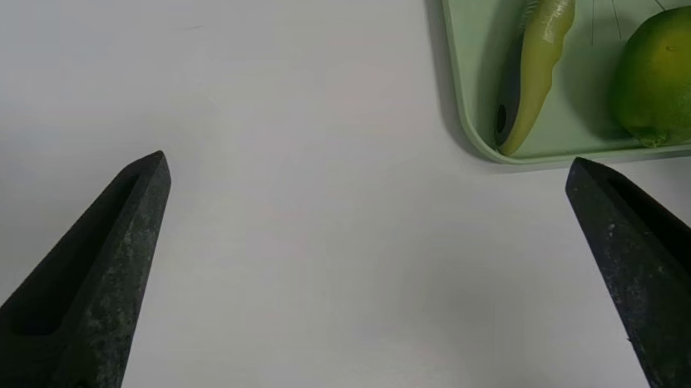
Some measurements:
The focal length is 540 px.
### Which is closest to the camera between point 509,258 and point 52,64?
The nearer one is point 52,64.

### Which is closest to the camera between point 321,190 and point 608,69?
The nearer one is point 321,190.

### Which is closest to the camera between point 446,226 and point 49,189?
The nearer one is point 49,189.

### does point 307,121 exceed 210 mm in distance from the camera
(Y/N)
Y

### Distance of point 52,64 relative to point 509,258, in millimeters? A rough figure will do.
roughly 273 mm

### Estimate the real-world distance between point 446,226 and point 608,69. Report lengths in millimeters. A rough figure will do.
My estimate is 154 mm.

### Quick check: how far is point 307,121 from point 49,189, in millimeters? A rough figure will do.
Approximately 138 mm.

